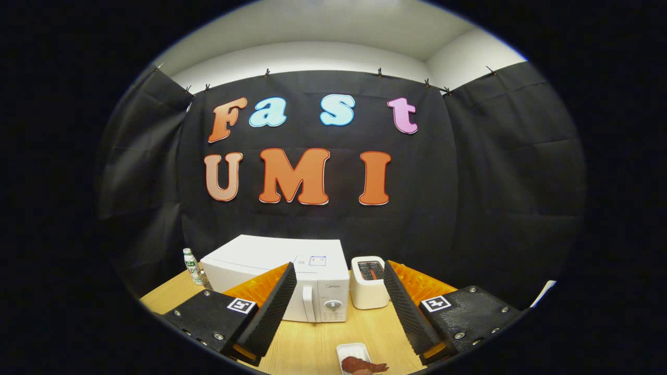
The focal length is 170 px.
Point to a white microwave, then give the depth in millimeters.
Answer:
(320, 272), 344 millimeters

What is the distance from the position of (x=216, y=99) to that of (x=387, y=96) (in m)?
1.125

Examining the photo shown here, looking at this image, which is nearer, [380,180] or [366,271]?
[366,271]

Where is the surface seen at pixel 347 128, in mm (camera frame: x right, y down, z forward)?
(45, -385, 808)

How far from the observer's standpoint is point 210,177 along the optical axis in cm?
78.1

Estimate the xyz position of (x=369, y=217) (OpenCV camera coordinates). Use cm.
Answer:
(15.0, 13.2, 83.6)

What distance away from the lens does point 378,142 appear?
0.822 m

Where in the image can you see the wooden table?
(323, 341)

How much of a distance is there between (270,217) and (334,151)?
498 millimetres

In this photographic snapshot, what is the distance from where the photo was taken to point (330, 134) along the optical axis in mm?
803

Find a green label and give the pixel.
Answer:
[193, 264]

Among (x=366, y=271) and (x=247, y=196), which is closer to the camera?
(x=366, y=271)

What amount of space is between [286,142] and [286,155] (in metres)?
0.082

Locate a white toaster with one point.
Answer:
(368,289)

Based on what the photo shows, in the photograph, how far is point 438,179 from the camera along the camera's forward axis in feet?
2.739

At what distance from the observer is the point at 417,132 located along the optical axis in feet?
2.763

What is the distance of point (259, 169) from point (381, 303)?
2.781 feet

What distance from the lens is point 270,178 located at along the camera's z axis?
793 mm

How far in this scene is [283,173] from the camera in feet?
2.607

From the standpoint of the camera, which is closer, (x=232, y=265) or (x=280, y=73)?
(x=232, y=265)

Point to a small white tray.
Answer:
(352, 350)

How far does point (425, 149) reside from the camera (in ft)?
2.777
